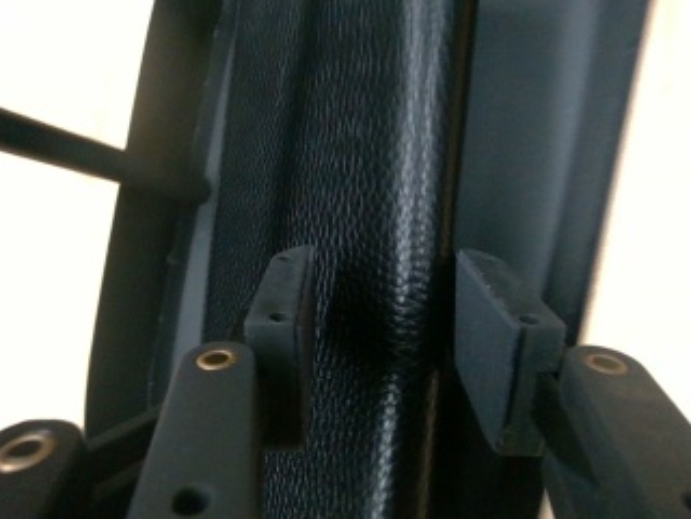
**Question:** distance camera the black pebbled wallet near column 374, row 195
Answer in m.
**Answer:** 0.110

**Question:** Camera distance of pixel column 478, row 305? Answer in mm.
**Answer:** 88

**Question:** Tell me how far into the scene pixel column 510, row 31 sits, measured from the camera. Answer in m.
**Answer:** 0.143

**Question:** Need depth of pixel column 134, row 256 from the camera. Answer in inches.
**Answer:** 7.0

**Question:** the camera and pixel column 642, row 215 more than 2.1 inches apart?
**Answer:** Yes.

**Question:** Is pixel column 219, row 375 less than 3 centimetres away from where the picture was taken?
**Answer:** No.

